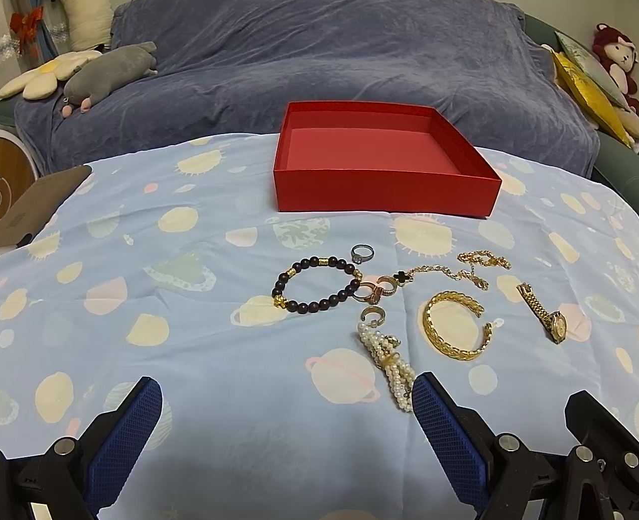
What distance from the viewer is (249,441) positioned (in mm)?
157

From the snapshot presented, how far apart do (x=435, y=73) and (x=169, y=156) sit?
959mm

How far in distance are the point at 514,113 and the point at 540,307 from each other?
2.923ft

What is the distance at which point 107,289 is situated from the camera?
23.9 centimetres

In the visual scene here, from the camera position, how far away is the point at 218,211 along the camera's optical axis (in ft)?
1.05

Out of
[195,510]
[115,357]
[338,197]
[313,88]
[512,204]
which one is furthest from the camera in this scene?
[313,88]

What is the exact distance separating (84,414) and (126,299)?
4.26 inches

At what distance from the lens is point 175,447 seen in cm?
14.8

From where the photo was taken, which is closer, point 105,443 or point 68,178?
point 105,443

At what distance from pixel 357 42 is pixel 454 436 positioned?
1.29m

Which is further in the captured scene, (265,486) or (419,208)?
(419,208)

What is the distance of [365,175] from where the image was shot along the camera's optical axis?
287mm

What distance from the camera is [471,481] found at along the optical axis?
0.06m

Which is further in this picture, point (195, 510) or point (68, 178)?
point (68, 178)

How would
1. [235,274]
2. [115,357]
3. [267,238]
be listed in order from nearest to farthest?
1. [115,357]
2. [235,274]
3. [267,238]

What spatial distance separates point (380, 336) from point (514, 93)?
46.28 inches

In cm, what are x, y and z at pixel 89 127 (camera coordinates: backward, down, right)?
(-77.9, -48.5, -76.2)

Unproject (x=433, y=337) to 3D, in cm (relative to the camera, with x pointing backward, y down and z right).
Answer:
(-21.1, 5.4, 8.4)

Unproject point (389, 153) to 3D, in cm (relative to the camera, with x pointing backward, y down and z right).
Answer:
(-42.0, -15.3, 10.2)

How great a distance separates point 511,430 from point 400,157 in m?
0.36

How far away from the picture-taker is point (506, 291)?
0.25 metres

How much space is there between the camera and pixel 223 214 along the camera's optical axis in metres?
0.32

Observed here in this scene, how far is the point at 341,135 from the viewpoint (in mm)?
460
